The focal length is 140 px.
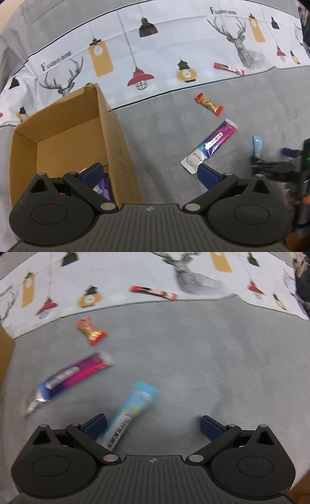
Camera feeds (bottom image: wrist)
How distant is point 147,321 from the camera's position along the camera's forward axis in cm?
23.2

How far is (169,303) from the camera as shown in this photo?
26.3 centimetres

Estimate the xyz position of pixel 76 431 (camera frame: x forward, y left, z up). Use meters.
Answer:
(0.078, 0.049, -0.031)

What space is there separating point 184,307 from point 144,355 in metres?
0.15

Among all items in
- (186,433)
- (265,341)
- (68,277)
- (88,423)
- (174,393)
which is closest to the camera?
(88,423)

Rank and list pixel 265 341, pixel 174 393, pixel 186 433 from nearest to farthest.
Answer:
pixel 186 433, pixel 174 393, pixel 265 341

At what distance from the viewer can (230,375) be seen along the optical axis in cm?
17.5

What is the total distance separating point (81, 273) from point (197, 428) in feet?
1.39

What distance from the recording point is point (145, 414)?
151 mm

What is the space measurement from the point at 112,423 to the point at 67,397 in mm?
74

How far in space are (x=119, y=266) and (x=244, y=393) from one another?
38.0 cm

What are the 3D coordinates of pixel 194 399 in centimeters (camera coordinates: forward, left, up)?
(15.9, -4.6, -1.9)

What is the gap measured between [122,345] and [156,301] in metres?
0.14

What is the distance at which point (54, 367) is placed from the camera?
18.5cm

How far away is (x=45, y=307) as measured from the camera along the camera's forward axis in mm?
264

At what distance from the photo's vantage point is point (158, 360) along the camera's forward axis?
188mm

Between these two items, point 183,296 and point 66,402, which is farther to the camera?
point 183,296

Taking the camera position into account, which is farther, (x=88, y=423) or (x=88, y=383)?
(x=88, y=383)

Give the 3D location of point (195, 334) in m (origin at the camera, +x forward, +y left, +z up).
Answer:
(0.215, -0.065, 0.076)

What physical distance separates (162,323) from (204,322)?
0.249 ft

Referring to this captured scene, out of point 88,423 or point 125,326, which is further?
point 125,326

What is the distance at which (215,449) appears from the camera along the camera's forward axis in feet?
0.20

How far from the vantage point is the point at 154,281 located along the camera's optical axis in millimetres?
281
